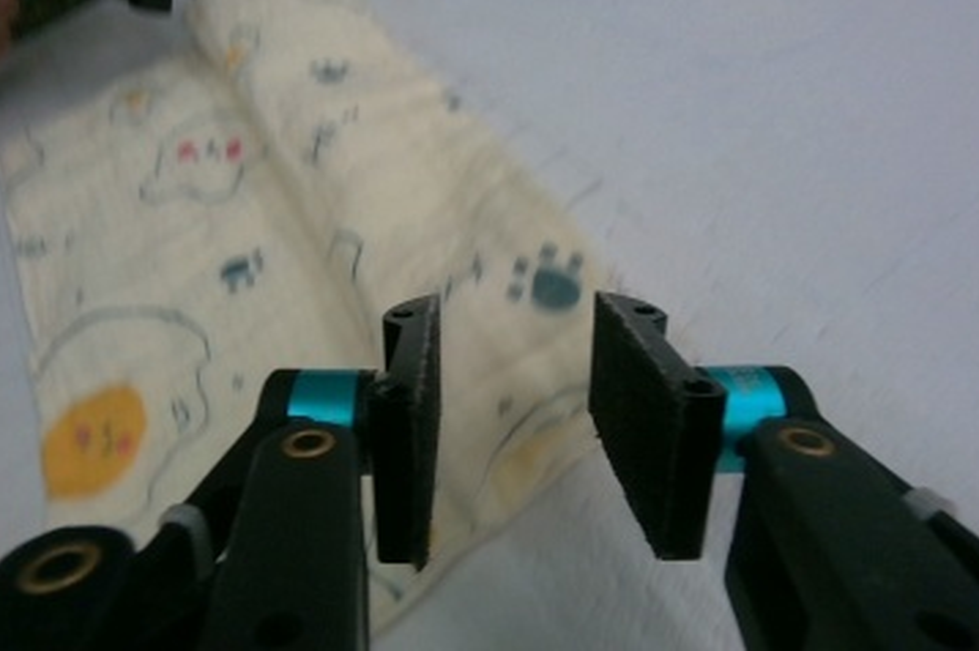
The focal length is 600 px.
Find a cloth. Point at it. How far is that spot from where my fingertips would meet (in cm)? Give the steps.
Where the fingertips would meet: pixel (502, 357), depth ~ 11.2 cm
Cloth: pixel (277, 190), depth ~ 22.4 cm
Ahead = object depth - fingertip depth = 22.4 - 11.2 = 11.2 cm
Right of the fingertips ~ -7.6 cm
Down from the fingertips ~ -5.6 cm
Total distance = sqrt(ahead**2 + right**2 + down**2) = sqrt(11.2**2 + (-7.6)**2 + (-5.6)**2) = 14.6 cm
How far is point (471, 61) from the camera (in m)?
0.238
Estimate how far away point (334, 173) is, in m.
0.209
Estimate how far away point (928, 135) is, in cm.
16.8
